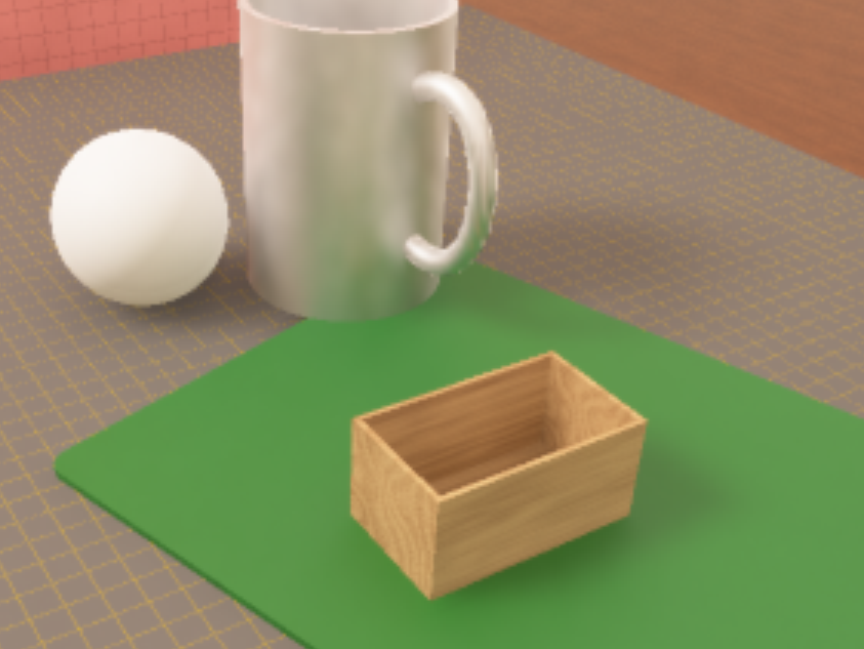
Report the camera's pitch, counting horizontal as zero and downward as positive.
About 31 deg
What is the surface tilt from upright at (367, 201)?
About 0 deg
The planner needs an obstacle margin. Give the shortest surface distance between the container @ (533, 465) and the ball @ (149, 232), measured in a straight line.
About 12.5 cm
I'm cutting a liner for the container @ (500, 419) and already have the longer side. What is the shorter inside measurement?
About 4.0 cm
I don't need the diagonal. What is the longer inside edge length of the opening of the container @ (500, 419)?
About 7.0 cm
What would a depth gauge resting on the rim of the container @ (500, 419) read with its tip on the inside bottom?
About 3.4 cm
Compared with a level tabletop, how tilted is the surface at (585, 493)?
About 90 deg
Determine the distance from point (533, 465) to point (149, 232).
About 17.6 cm
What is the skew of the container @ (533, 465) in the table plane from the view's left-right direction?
About 34 deg
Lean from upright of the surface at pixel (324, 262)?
About 0 deg
